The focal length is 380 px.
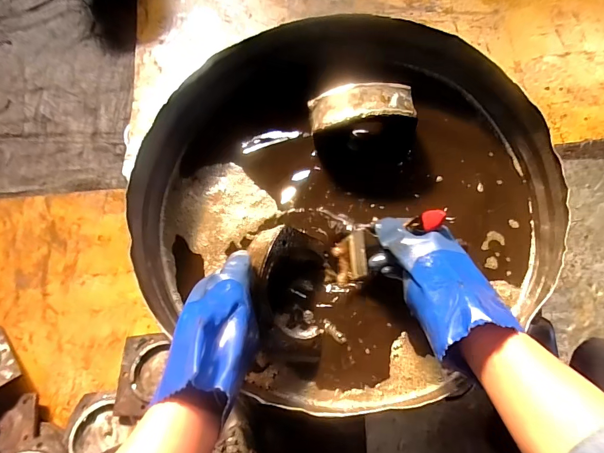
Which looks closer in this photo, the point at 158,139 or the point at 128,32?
the point at 158,139

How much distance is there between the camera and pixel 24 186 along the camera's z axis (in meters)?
1.10

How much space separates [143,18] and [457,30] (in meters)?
0.97

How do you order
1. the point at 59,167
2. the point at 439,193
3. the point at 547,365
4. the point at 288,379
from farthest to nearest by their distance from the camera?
the point at 59,167 > the point at 439,193 > the point at 288,379 > the point at 547,365

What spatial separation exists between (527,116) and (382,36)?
0.888 feet

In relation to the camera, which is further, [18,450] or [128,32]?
[128,32]

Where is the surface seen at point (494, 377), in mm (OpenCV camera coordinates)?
(169, 131, 319)

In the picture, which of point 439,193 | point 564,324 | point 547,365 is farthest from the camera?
point 564,324

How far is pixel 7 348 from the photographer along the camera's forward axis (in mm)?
920

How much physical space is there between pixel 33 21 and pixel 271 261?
1.38 meters

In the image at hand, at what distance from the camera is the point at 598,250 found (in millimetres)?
793

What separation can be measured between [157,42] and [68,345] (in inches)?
34.32

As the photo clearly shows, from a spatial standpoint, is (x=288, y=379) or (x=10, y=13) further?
(x=10, y=13)

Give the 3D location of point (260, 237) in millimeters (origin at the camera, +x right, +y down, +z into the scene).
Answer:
(-55, 15, 543)

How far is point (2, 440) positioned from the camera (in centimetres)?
83.5

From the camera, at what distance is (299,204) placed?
0.60 metres

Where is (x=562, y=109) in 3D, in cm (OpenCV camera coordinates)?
(70.6, -31.8, 96.7)

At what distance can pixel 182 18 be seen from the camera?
48.43 inches

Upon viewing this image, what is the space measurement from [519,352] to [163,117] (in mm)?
540

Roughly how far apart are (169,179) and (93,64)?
0.82m

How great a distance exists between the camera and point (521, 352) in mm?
311

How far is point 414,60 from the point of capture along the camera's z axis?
65.0 centimetres

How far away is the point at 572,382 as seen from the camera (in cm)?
28.4
